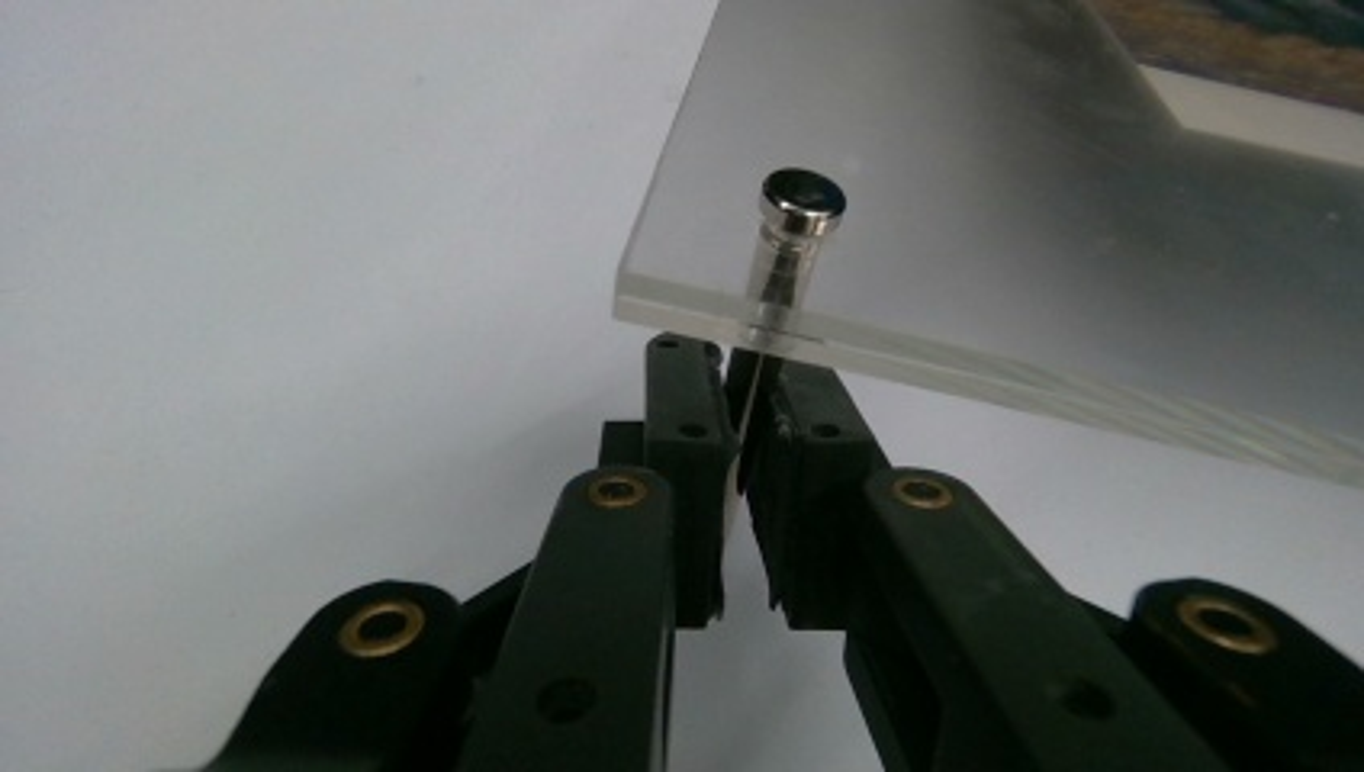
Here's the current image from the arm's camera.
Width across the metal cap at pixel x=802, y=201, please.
10mm
